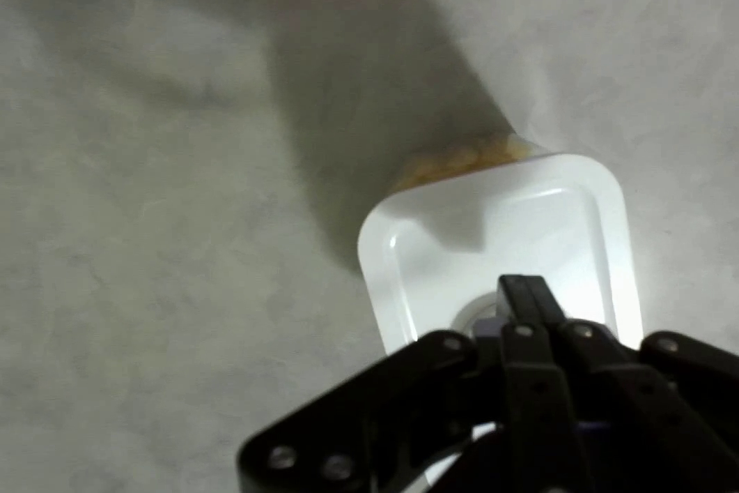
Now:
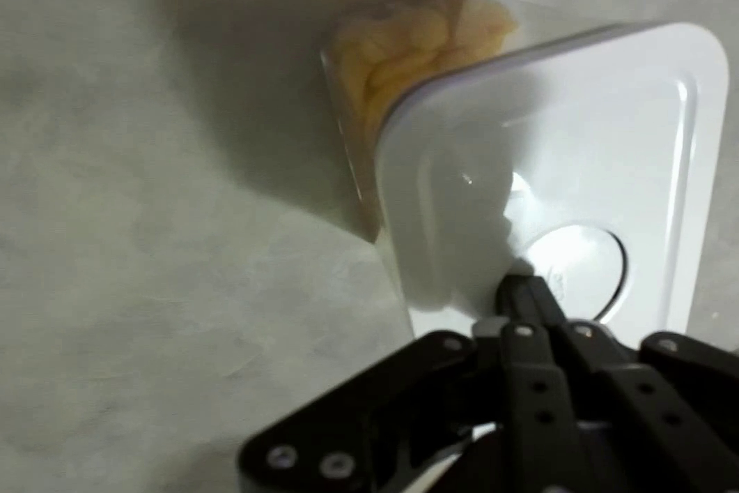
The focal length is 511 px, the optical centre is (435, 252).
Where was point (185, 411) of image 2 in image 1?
hidden
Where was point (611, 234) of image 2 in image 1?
hidden
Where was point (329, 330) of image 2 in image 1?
hidden
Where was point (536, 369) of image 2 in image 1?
on the gripper
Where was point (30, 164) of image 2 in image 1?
[216, 250]
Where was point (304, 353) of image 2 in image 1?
hidden
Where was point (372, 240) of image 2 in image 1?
hidden
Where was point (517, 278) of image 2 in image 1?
moved
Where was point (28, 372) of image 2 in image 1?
[178, 400]
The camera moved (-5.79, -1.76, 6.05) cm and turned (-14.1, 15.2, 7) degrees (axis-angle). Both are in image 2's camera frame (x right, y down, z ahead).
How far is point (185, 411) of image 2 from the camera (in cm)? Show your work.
In image 1: hidden, so can't triangulate
Depth by eye ≈ 35.7 cm
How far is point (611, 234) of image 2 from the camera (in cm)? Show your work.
In image 1: hidden, so can't triangulate
Depth by eye ≈ 16.9 cm
